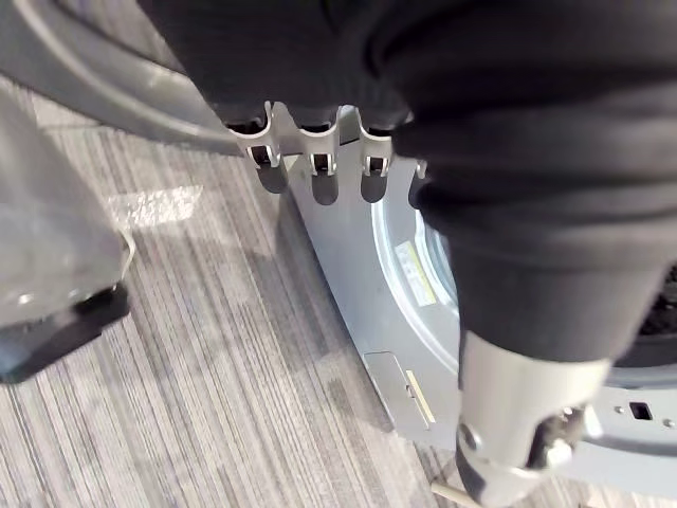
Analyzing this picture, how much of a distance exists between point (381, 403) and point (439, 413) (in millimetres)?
169

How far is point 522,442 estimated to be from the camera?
72 mm

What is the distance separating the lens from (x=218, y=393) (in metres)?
0.50

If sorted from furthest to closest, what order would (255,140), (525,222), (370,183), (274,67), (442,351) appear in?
1. (442,351)
2. (370,183)
3. (255,140)
4. (274,67)
5. (525,222)

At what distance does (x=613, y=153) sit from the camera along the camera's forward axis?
4.4 cm

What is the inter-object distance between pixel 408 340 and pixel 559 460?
17.49 inches

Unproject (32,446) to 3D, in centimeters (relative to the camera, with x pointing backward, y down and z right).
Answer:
(-37.5, 21.7, -37.8)

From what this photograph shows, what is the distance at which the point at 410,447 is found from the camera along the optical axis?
0.66 metres

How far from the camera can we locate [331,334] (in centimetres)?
63.0

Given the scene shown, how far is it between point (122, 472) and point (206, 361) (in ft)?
0.54

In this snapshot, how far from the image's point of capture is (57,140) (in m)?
0.47

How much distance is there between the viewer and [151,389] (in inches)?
17.86

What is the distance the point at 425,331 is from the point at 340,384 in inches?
9.14

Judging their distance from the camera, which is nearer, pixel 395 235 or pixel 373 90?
pixel 373 90

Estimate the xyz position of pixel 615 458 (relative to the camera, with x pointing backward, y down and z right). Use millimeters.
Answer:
(-327, 199, 271)

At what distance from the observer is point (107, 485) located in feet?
1.32

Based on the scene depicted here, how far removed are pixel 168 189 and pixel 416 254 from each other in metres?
0.42

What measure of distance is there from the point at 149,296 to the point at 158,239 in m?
0.09

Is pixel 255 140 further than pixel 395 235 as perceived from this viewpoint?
No

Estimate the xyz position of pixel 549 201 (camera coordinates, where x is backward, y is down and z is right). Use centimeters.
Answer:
(-5.0, -1.0, 3.1)

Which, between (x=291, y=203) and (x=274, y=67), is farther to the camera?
(x=291, y=203)

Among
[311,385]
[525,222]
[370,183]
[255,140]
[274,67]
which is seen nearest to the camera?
[525,222]

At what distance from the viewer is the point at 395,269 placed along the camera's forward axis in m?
0.47
